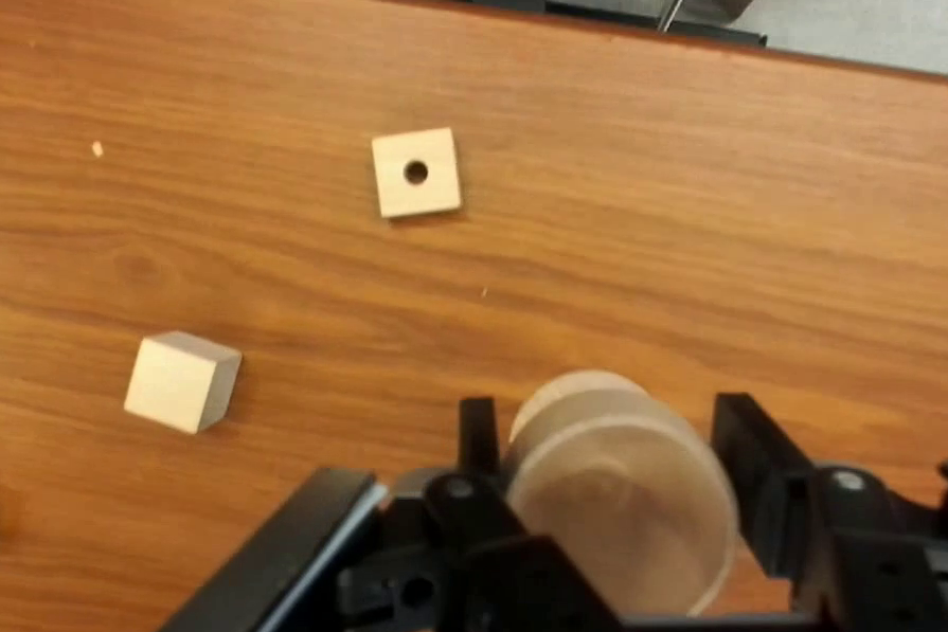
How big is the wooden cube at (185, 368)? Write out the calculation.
Actual size ≈ 3.6 cm
Edges: (169, 426), (195, 337)
Size in pixels = √((195 - 169)² + (426 - 337)²) = 93 px
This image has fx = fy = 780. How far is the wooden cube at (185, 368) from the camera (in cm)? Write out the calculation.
Depth = focal length · actual size / size in pixels = 780 · 3.6 / 93 = 30.2 cm
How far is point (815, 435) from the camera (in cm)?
31.2
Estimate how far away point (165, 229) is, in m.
0.321
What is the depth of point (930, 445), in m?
0.309
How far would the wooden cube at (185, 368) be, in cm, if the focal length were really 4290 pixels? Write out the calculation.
Depth = focal length · actual size / size in pixels = 4290 · 3.6 / 93 = 166.1 cm
